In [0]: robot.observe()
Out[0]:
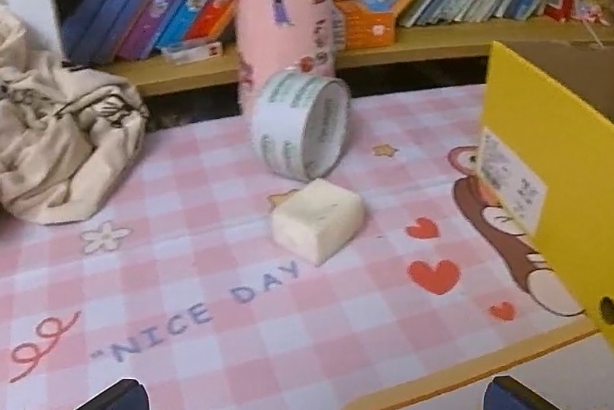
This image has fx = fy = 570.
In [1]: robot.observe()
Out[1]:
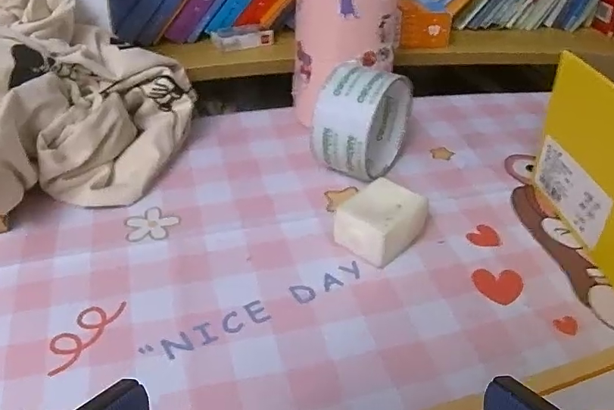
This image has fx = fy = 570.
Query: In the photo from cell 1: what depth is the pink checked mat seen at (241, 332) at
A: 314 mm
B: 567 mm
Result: A
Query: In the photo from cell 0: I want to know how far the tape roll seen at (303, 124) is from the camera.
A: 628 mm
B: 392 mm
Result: B
